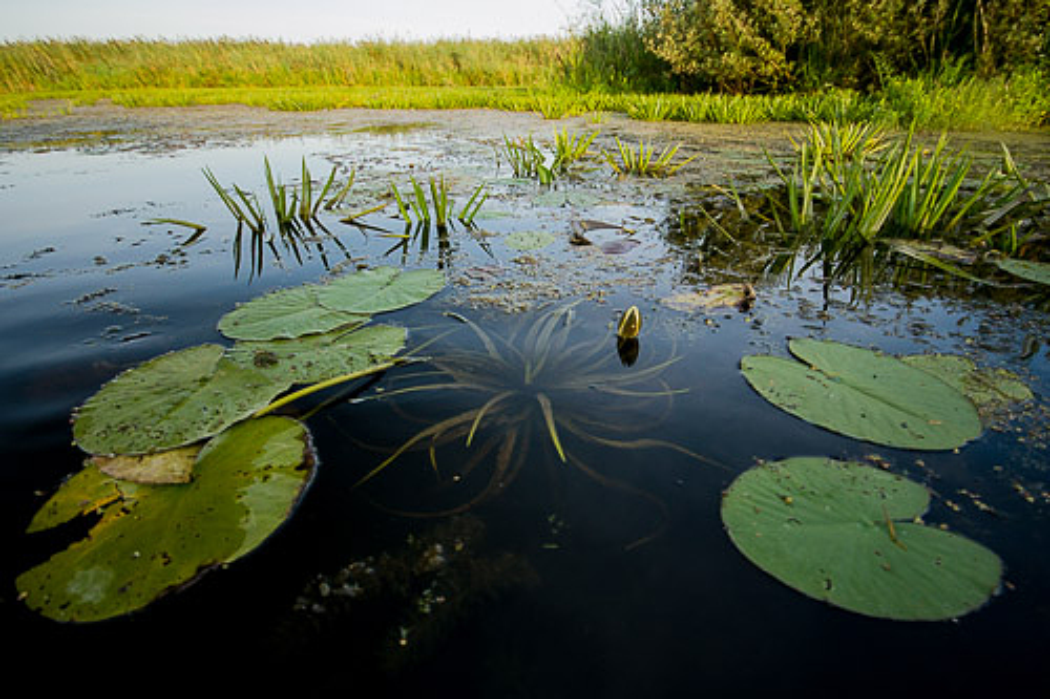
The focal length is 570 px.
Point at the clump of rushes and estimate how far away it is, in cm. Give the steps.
Position in the image: (282, 200)
Edge pixels: (223, 202), (347, 194)
Size in the image = √((347 - 223)² + (202 - 194)²) = 124 px
Real size ≈ 26.9 cm
Distance from the camera = focal length · real size / size in the image = 570 · 26.9 / 124 = 123.7 cm
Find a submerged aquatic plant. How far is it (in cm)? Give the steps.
Position in the image: (534, 401)
Edge pixels: (379, 397), (677, 393)
Size in the image = √((677 - 379)² + (397 - 393)²) = 298 px
Real size ≈ 33.5 cm
Distance from the camera = focal length · real size / size in the image = 570 · 33.5 / 298 = 64.1 cm
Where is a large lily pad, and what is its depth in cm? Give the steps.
Position in the image: (169, 523)
Edge pixels: (24, 597), (311, 450)
Size in the image = √((311 - 24)² + (597 - 450)²) = 322 px
Real size ≈ 26.6 cm
Distance from the camera = focal length · real size / size in the image = 570 · 26.6 / 322 = 47.1 cm
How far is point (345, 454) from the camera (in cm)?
56.4
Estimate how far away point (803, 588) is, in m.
0.415
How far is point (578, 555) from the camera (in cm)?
46.1
